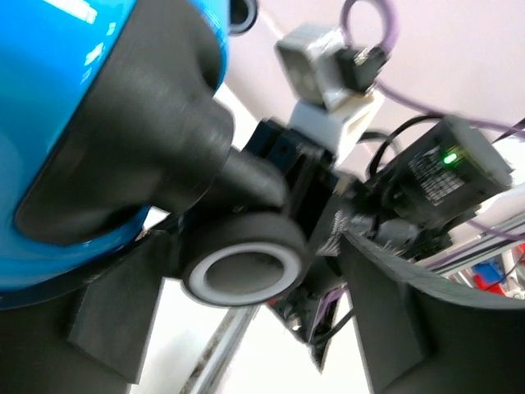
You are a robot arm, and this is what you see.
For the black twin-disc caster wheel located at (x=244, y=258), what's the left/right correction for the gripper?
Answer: Left by 0.3 centimetres
